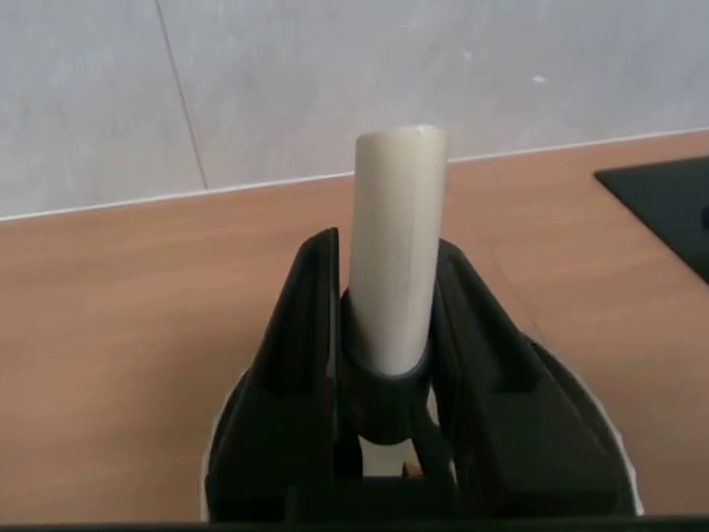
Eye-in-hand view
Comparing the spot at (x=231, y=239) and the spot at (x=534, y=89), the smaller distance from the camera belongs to the spot at (x=231, y=239).
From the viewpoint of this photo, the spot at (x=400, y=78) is 0.60 m away.
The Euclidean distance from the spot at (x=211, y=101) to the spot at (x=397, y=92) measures 0.23 m.
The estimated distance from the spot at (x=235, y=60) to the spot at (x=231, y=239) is 0.20 m.
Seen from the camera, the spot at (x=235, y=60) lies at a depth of 0.54 m.
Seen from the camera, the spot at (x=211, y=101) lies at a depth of 0.57 m.
